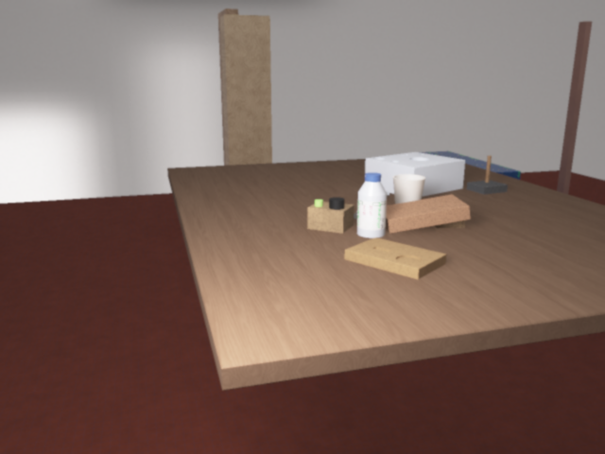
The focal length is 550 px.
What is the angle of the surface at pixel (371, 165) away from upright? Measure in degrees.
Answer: 0
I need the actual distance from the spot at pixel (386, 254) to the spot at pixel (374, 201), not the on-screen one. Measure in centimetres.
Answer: 16
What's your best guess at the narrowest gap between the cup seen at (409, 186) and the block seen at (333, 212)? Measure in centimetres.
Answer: 13
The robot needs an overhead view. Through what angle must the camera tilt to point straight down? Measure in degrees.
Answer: 74
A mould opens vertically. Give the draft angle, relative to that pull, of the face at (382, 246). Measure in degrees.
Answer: 89
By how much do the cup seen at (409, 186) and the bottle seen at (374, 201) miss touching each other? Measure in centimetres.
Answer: 12
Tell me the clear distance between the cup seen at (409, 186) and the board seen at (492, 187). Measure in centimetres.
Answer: 27
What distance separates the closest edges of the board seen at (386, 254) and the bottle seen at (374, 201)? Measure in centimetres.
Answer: 5
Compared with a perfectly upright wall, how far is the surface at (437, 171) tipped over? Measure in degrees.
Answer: 0
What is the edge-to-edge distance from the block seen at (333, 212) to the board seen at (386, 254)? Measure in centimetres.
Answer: 10
